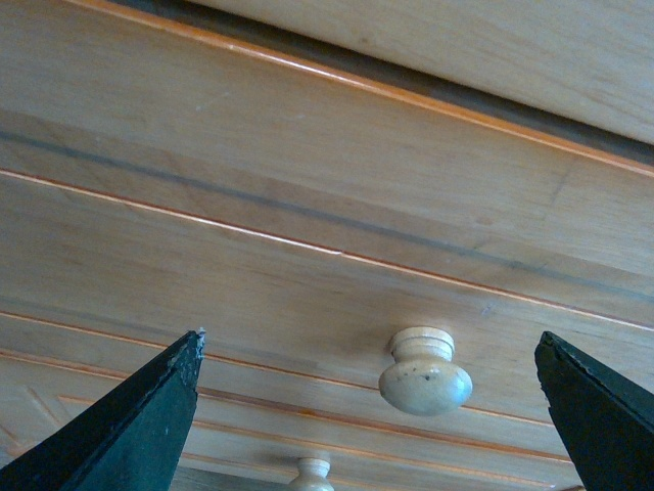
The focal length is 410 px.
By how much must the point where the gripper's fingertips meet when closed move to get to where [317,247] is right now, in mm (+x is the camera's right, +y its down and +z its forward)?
(-10, -23, -3)

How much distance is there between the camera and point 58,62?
2.76 inches

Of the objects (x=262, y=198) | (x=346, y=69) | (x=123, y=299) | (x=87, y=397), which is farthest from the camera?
(x=87, y=397)

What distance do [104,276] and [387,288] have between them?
0.263 ft

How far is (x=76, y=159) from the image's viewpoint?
0.281 ft

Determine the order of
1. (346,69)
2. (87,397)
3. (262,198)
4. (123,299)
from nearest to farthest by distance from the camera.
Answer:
(346,69) < (262,198) < (123,299) < (87,397)

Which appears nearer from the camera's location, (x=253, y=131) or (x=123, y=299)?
(x=253, y=131)

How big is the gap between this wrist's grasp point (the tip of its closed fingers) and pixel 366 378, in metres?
0.052

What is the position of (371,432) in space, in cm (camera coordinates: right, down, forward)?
(2.0, 8.4, 18.8)

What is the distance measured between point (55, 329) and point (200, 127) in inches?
4.45

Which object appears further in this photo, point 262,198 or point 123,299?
point 123,299

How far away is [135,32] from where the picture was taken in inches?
2.56

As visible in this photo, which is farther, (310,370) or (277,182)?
(310,370)

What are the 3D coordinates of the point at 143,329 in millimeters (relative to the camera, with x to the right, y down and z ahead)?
(-62, 27, 137)

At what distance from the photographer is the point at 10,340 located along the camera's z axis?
0.510 feet

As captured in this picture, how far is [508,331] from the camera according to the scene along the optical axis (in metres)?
0.116

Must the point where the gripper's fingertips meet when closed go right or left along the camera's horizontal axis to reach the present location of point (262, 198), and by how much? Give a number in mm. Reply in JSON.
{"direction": "left", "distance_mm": 22}

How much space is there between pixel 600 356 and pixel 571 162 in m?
0.076

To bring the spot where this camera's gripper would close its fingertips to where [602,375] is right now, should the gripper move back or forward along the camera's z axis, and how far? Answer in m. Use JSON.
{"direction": "back", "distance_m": 0.020}

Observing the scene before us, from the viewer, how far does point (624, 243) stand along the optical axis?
3.43 inches

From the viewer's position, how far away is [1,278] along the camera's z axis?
0.123m

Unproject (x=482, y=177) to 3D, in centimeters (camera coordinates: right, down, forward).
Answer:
(3.0, -1.4, 7.8)

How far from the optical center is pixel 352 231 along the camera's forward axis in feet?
0.305

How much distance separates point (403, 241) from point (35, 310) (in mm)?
126

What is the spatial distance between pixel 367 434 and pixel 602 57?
0.577 ft

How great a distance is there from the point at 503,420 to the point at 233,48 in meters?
0.164

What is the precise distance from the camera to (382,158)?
0.078 metres
